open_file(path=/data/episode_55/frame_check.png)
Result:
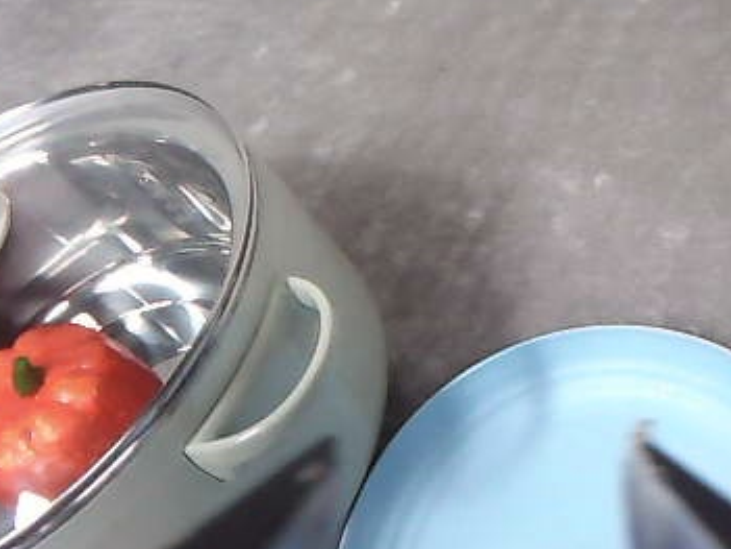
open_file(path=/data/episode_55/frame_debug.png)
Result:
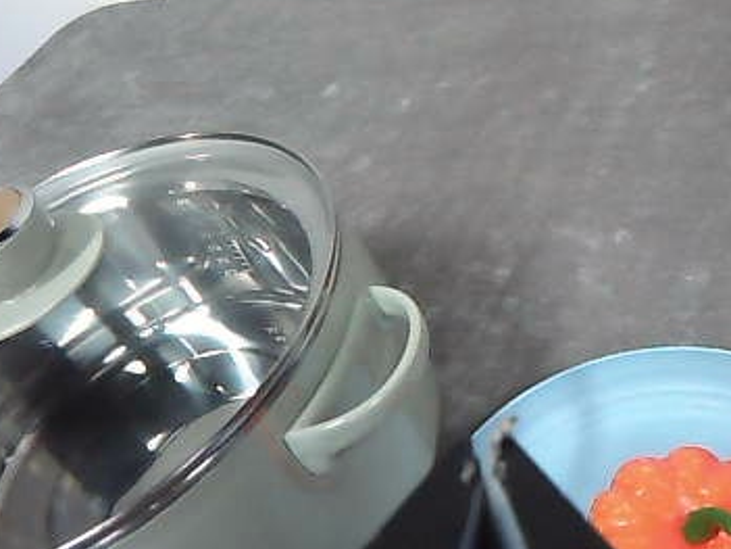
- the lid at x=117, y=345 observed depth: 47.8cm
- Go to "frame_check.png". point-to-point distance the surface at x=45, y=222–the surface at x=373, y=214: 16.6cm
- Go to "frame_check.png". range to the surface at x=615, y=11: 54.0cm
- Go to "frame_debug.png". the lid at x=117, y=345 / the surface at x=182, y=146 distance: 10.2cm
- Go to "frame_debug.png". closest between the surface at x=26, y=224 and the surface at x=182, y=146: the surface at x=26, y=224
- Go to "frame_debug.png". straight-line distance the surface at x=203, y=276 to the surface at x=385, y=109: 26.8cm
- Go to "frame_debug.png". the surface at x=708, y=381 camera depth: 39.6cm
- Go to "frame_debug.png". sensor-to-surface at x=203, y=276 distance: 47.3cm
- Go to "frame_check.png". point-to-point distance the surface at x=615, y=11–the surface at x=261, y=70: 25.0cm
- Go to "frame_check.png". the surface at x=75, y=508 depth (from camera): 30.6cm
